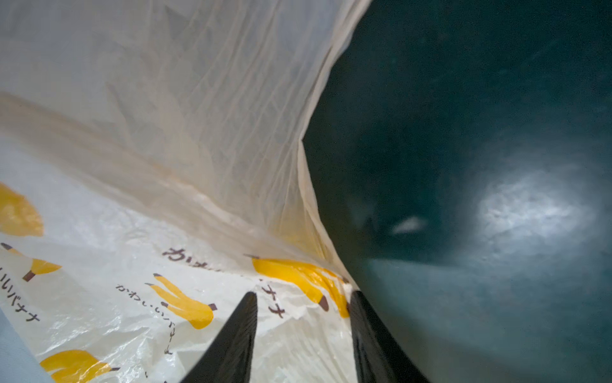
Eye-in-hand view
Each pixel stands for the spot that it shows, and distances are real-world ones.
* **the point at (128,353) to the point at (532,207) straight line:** 23.2 centimetres
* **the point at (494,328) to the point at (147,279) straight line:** 17.6 centimetres
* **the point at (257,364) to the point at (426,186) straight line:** 13.5 centimetres
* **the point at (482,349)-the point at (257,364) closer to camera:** The point at (482,349)
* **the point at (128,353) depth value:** 15.0 centimetres
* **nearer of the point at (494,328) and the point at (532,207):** The point at (532,207)
